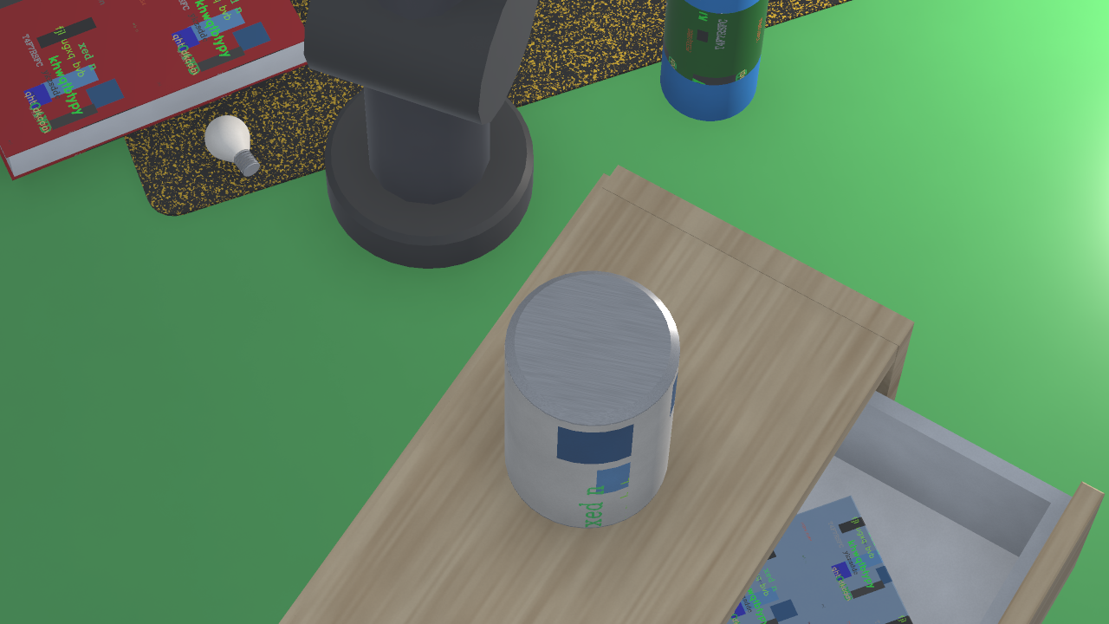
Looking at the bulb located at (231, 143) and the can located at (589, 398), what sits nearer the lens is the can.
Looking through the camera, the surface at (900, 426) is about 4.5 ft away.
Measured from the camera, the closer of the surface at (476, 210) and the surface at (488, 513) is the surface at (488, 513).
